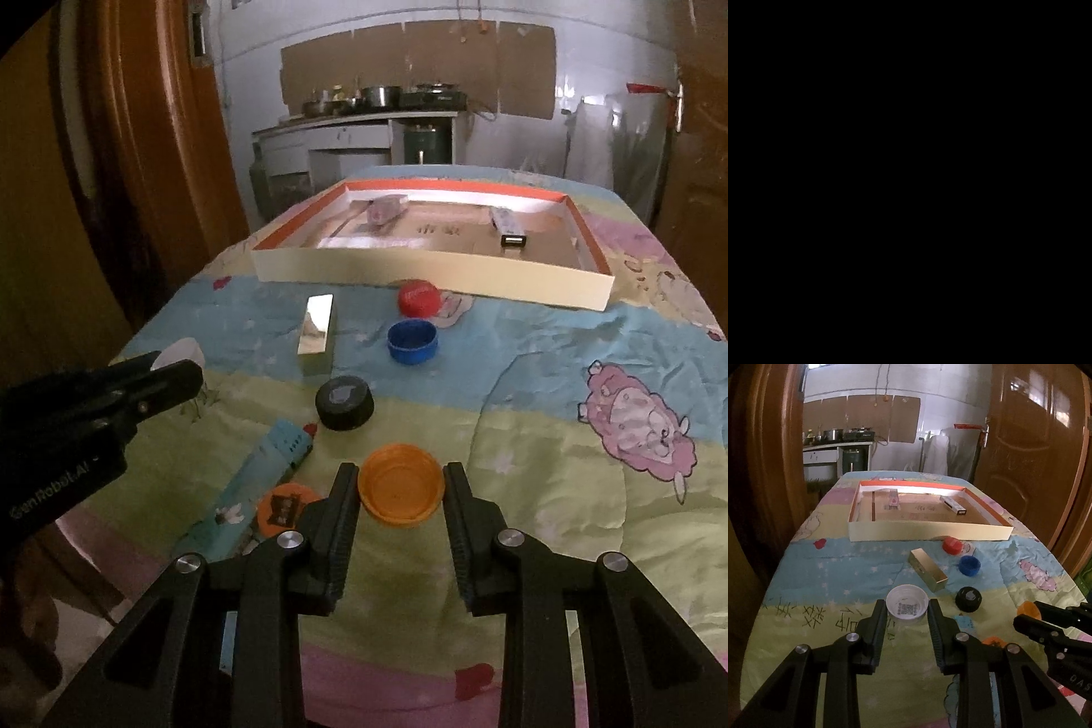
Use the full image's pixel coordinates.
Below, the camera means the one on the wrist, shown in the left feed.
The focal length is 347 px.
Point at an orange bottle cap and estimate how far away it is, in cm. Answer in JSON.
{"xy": [400, 490], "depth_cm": 11.4}
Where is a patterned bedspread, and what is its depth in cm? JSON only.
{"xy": [578, 393], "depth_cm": 18.0}
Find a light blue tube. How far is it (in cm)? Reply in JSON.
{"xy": [254, 476], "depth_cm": 14.8}
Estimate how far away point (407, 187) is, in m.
0.408
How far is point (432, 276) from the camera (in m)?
0.250
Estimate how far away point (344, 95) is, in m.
1.647
